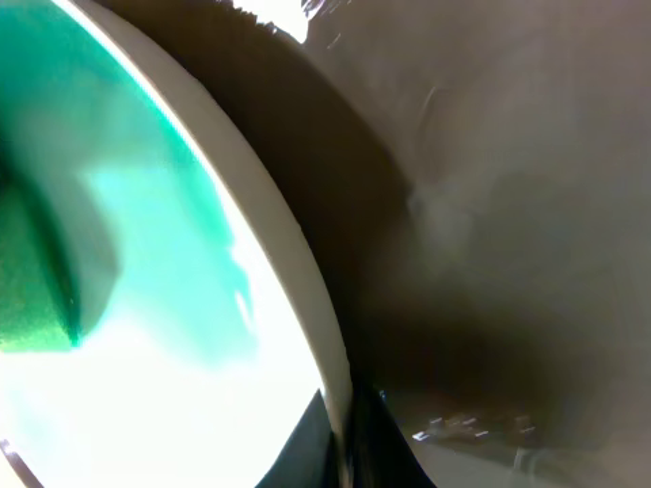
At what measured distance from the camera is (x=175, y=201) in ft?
0.33

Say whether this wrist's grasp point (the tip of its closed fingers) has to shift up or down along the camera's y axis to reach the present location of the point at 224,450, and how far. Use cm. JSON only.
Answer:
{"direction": "down", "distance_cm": 2.3}

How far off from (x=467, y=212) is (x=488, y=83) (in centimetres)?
2.0

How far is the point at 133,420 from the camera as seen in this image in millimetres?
143

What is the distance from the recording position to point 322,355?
0.08 m

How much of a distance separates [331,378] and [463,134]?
4.8 centimetres

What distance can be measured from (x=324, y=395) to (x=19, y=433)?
15.8 centimetres

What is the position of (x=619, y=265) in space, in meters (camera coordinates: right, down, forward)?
(0.042, 0.003, 0.061)

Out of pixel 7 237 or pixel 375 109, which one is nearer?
pixel 375 109

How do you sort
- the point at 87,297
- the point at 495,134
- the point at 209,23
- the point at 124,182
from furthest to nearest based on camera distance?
the point at 87,297
the point at 124,182
the point at 209,23
the point at 495,134

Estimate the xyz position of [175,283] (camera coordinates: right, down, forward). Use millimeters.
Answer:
(-37, 10, 112)

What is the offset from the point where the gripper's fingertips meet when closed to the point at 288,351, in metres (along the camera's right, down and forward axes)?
(-0.013, -0.011, 0.002)

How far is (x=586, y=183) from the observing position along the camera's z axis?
0.06 m

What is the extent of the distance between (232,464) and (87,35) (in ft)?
0.37

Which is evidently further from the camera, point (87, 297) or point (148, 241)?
point (87, 297)

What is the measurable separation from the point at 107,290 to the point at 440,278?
0.10 meters

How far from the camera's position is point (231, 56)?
0.284ft

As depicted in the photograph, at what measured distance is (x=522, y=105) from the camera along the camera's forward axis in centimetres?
6.1

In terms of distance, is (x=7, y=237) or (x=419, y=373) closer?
(x=419, y=373)

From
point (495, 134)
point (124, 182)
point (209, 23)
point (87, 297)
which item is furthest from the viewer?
point (87, 297)

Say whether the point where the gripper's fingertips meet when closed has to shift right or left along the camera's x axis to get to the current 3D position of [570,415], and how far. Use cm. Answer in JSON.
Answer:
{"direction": "right", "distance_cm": 3.7}

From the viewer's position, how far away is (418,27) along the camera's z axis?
6.5 centimetres

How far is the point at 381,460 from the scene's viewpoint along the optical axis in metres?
0.06

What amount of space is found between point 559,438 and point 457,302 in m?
0.03

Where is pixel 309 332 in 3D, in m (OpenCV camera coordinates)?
(-0.003, 0.016, 0.078)

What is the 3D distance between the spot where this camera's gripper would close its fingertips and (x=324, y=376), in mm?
20

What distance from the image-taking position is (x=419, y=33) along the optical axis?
0.07 m
